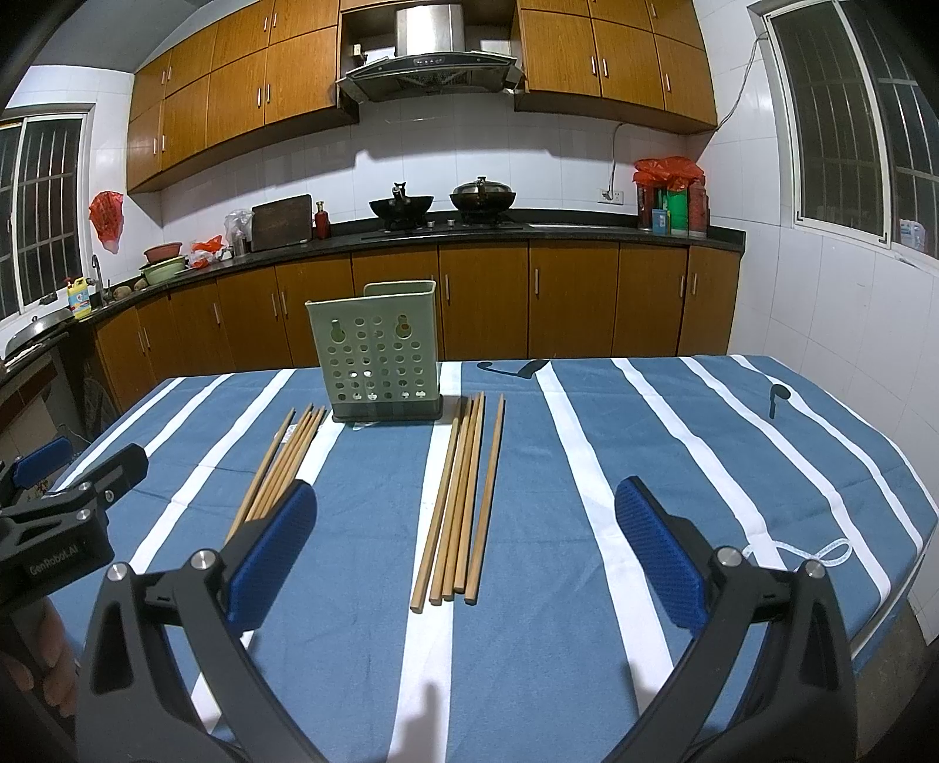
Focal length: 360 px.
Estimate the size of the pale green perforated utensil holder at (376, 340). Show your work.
Real size: about 15.7 cm
Edges: (370, 283), (376, 421)
Size in pixels = sqrt((376 - 370)^2 + (421 - 283)^2) = 138 px
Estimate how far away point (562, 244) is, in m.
1.419
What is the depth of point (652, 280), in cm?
147.8
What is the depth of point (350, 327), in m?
0.348
